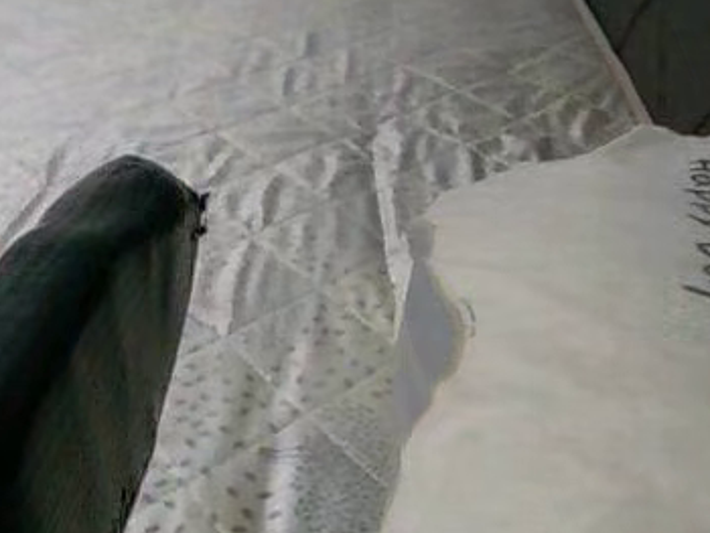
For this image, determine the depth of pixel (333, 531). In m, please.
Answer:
0.542 m
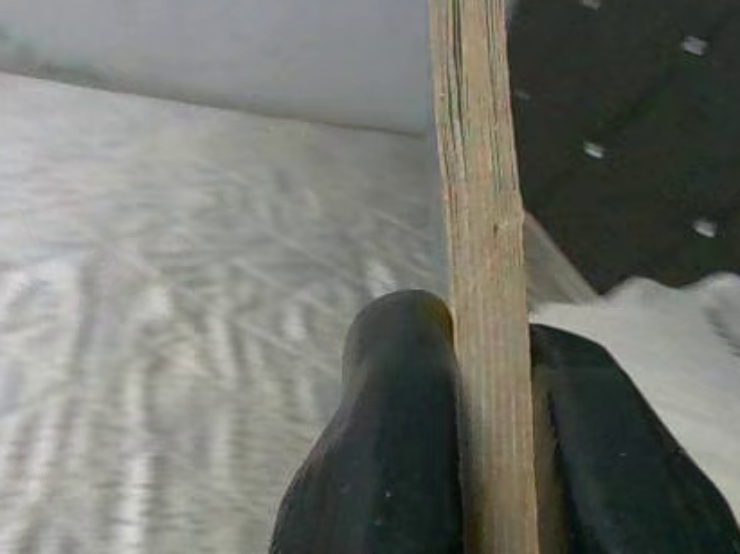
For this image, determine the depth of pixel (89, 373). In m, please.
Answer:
0.680 m
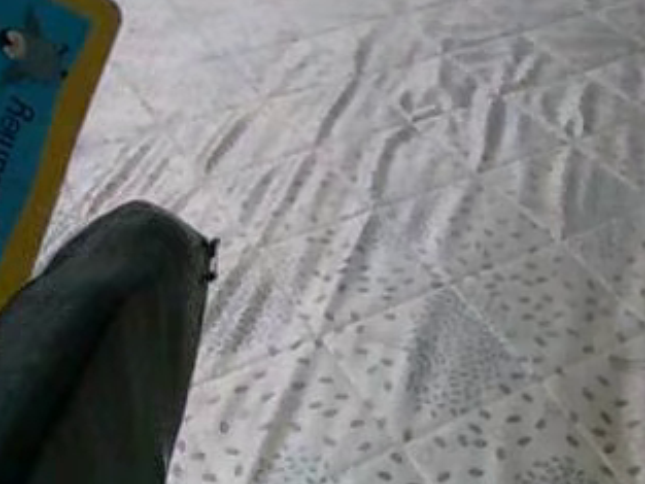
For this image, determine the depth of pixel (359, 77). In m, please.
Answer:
0.821 m
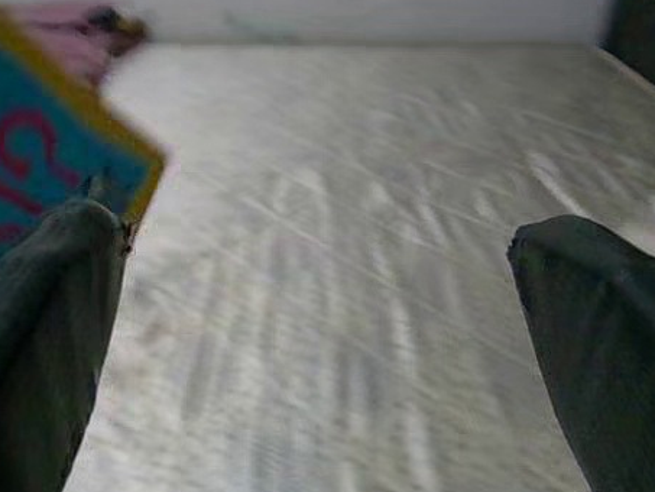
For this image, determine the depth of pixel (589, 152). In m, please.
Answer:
0.978 m
